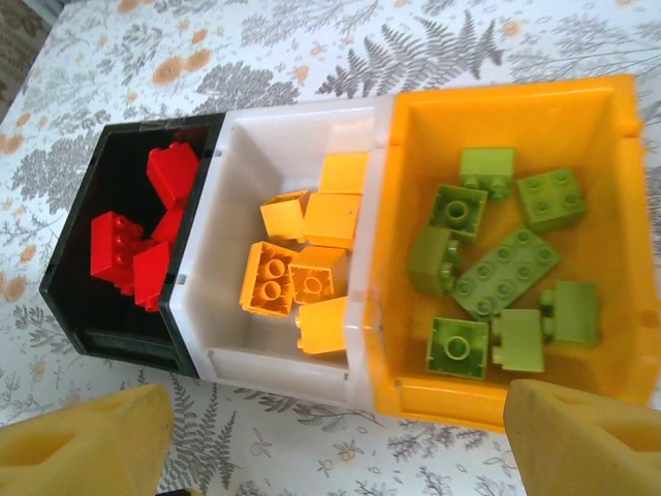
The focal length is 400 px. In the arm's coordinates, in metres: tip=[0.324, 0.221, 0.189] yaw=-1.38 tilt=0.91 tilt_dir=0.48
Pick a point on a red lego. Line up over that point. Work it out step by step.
Red lego: at (150, 264)
Spot straight below the gripper: (427, 414)
Offset right in the image ≈ -0.178 m
Offset up in the image ≈ 0.103 m
Image right, in the arm's axes = (cos(yaw), sin(yaw)) = (cos(-1.38), sin(-1.38)) = (0.190, -0.982)
Image up, in the arm's axes = (-sin(yaw), cos(yaw)) = (0.982, 0.190)
Move = offset right × image right + offset up × image up = -0.178 × (0.190, -0.982) + 0.103 × (0.982, 0.190) = (0.067, 0.194) m
Target = tip + move = (0.324, 0.221) + (0.067, 0.194) = (0.391, 0.415) m
Length of the move = √(0.067² + 0.194²) = 0.205 m
Lined up before moving (within 0.02 m)? 0.205 ≥ 0.02, so no
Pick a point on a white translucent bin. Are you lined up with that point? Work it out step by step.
White translucent bin: at (272, 150)
Spot straight below the gripper: (427, 414)
Offset right in the image ≈ -0.091 m
Offset up in the image ≈ 0.185 m
Image right, in the arm's axes = (cos(yaw), sin(yaw)) = (cos(-1.38), sin(-1.38)) = (0.190, -0.982)
Image up, in the arm's axes = (-sin(yaw), cos(yaw)) = (0.982, 0.190)
Move = offset right × image right + offset up × image up = -0.091 × (0.190, -0.982) + 0.185 × (0.982, 0.190) = (0.164, 0.125) m
Target = tip + move = (0.324, 0.221) + (0.164, 0.125) = (0.488, 0.346) m
Length of the move = √(0.164² + 0.125²) = 0.206 m
Lined up (within 0.02 m)? 0.206 ≥ 0.02, so no
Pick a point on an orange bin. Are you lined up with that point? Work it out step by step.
Orange bin: at (581, 124)
Spot straight below the gripper: (427, 414)
Offset right in the image ≈ 0.104 m
Offset up in the image ≈ 0.143 m
Image right, in the arm's axes = (cos(yaw), sin(yaw)) = (cos(-1.38), sin(-1.38)) = (0.190, -0.982)
Image up, in the arm's axes = (-sin(yaw), cos(yaw)) = (0.982, 0.190)
Move = offset right × image right + offset up × image up = 0.104 × (0.190, -0.982) + 0.143 × (0.982, 0.190) = (0.160, -0.075) m
Target = tip + move = (0.324, 0.221) + (0.160, -0.075) = (0.484, 0.146) m
Length of the move = √(0.160² + (-0.075)²) = 0.177 m
Lined up (within 0.02 m)? 0.177 ≥ 0.02, so no
